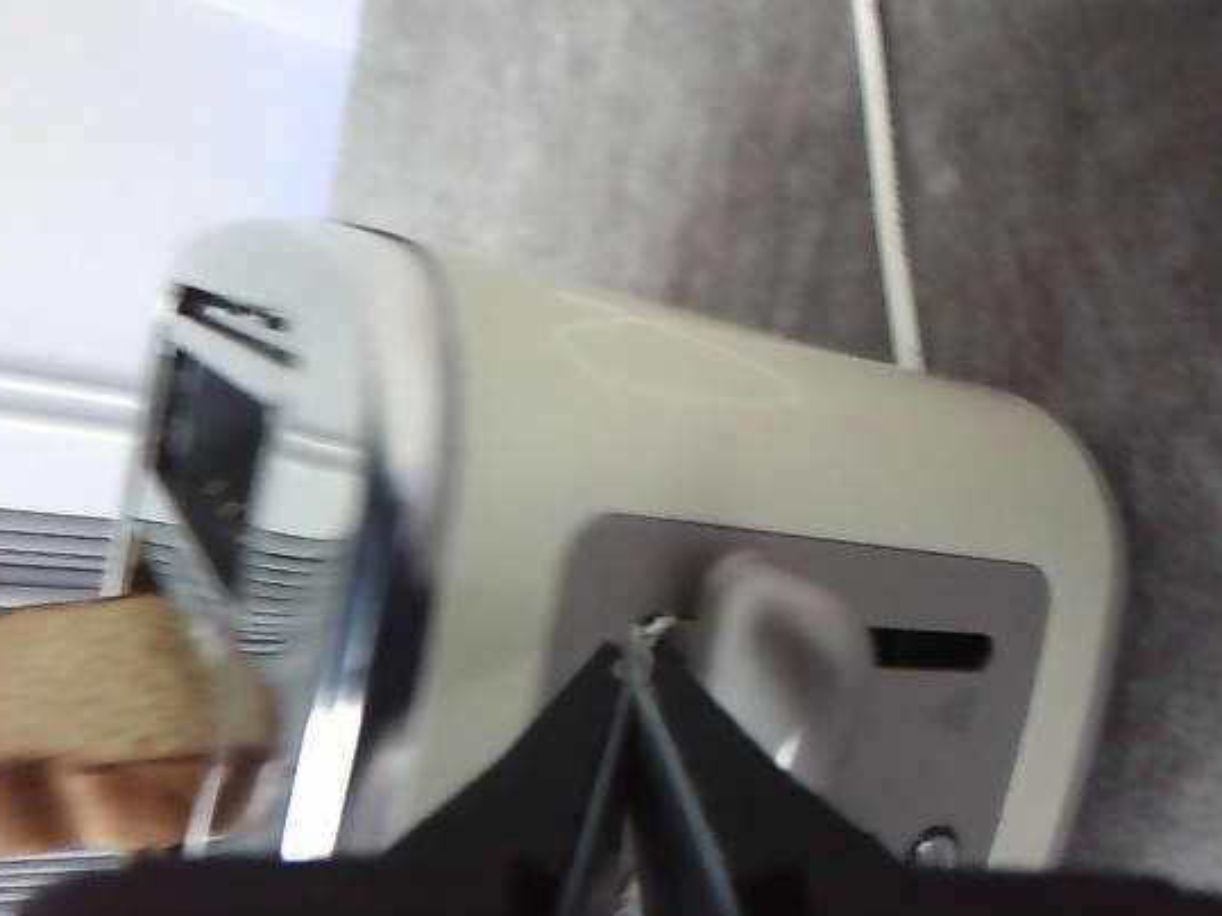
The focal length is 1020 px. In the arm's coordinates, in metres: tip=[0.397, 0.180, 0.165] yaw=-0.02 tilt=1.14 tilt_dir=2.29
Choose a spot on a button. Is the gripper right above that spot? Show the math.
Button: at (776, 654)
Going straight down, the gripper lands at: (731, 674)
Gap right in the picture ≈ 0.006 m
Gap up in the picture ≈ 0.002 m
Picture right, in the arm's axes = (cos(yaw), sin(yaw)) = (cos(-0.02), sin(-0.02)) = (1.000, -0.020)
Picture up, in the arm's axes = (-sin(yaw), cos(yaw)) = (0.020, 1.000)
Move = gap right × picture right + gap up × picture up = 0.006 × (1.000, -0.020) + 0.002 × (0.020, 1.000) = (0.006, 0.002) m
Goal = tip + move = (0.397, 0.180) + (0.006, 0.002) = (0.403, 0.182) m
Distance to move = √(0.006² + 0.002²) = 0.006 m
Lined up (within 0.02 m)? 0.006 < 0.02, so yes
